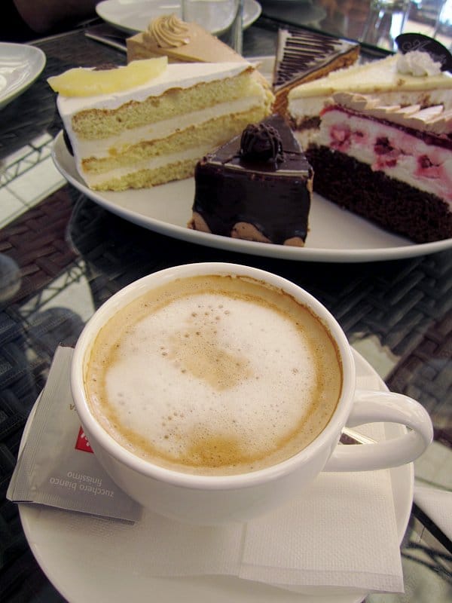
the depth at the chocolate cake slice located at <255, 186>?
(A) 19.9 cm
(B) 41.7 cm
(C) 9.5 cm
(D) 87.3 cm

(B)

Before the grasp: does the chocolate cake slice located at <255, 186> fit within a 3.5 cm grip aperture?
(A) No
(B) Yes

(A)

What's the actual width across the cappuccino cup located at <227, 395>?
(A) 12.8 cm
(B) 8.7 cm
(C) 5.8 cm

(B)

